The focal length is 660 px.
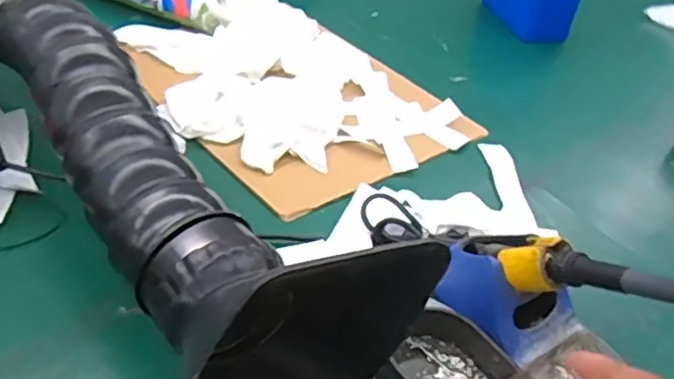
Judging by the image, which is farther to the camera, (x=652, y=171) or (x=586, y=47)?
(x=586, y=47)

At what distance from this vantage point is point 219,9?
778 mm

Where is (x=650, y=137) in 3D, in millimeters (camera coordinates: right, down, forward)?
(351, -58, 735)

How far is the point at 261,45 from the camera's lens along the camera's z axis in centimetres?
75.6

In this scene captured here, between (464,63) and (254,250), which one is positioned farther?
(464,63)

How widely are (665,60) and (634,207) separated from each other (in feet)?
1.343

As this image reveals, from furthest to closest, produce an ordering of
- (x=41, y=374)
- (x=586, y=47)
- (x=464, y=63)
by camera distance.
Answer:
(x=586, y=47), (x=464, y=63), (x=41, y=374)

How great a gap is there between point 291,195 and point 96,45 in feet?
0.648

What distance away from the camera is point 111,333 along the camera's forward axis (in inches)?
18.26

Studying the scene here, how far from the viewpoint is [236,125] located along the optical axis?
63.4 centimetres

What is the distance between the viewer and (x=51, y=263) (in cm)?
49.9

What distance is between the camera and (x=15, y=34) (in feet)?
1.669

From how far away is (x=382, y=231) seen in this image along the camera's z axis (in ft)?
1.766

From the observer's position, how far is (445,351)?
0.463 meters

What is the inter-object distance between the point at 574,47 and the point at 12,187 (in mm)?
699

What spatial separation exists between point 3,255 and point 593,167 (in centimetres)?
54.6

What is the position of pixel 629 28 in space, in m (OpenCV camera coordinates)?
(0.432, -0.237, 0.969)

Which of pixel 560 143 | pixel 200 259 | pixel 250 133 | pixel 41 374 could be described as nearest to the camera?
pixel 200 259

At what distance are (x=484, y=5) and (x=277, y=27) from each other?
33.7 cm

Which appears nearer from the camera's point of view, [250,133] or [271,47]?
[250,133]

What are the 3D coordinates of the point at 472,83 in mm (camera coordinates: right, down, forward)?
(161, -125, 779)

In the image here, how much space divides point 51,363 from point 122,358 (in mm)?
43

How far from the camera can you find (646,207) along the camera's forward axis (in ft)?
2.069
